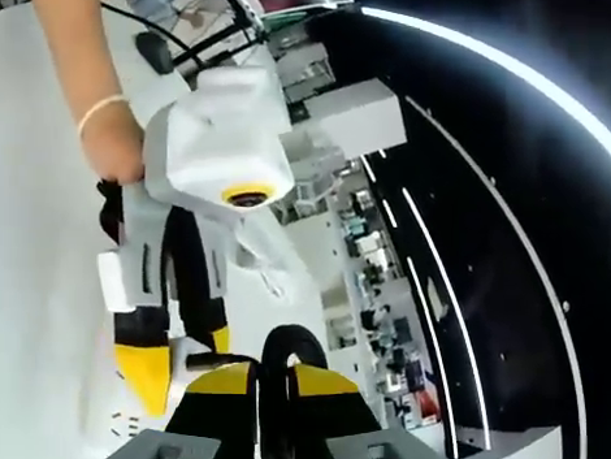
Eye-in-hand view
distance from camera to pixel x=48, y=284: 0.131 meters
pixel x=480, y=167 distance to camera: 2.874 meters
proximity winner pixel x=124, y=117 vs pixel x=219, y=275: Pixel x=124, y=117
pixel x=219, y=275 to pixel x=48, y=284 dist: 0.137 meters
further back: pixel x=265, y=27 or pixel x=195, y=298: Pixel x=265, y=27
estimated 3D distance, pixel x=480, y=167 to pixel x=195, y=298: 3.626 meters
depth of pixel x=284, y=289: 0.560 meters
